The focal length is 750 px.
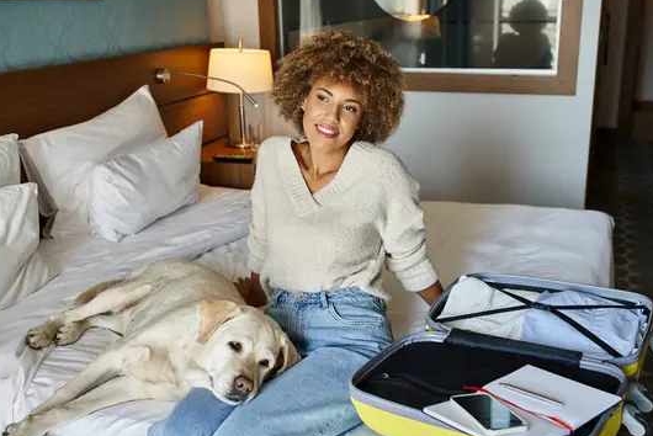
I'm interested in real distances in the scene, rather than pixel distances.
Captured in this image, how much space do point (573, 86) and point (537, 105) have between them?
193mm

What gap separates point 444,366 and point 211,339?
477mm

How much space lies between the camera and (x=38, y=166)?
2.51 m

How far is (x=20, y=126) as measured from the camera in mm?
2566

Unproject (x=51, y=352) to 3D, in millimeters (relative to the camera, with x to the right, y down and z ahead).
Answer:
(-665, 326, 1832)

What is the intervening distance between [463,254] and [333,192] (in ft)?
2.79

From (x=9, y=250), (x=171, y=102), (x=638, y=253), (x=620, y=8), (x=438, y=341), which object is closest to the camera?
(x=438, y=341)

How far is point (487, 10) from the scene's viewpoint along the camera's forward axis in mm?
3917

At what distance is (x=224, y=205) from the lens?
2.90m

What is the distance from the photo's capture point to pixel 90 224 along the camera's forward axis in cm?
259

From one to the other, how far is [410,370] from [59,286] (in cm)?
118

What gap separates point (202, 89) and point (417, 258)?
2.18m

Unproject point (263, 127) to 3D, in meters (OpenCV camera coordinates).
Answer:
(-0.35, -0.50, 4.18)

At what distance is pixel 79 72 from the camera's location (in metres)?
2.83

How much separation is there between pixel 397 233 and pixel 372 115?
0.32 metres

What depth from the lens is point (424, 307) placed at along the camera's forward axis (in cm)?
214

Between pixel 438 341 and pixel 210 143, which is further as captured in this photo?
pixel 210 143

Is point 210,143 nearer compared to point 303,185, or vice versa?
point 303,185

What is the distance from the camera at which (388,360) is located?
152 cm

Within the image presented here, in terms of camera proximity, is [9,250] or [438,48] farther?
[438,48]

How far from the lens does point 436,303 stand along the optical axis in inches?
69.7

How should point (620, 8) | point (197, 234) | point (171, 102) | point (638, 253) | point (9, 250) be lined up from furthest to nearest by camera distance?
point (620, 8)
point (638, 253)
point (171, 102)
point (197, 234)
point (9, 250)

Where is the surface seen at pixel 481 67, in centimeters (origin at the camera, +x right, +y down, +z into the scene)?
(80, -78, 389)
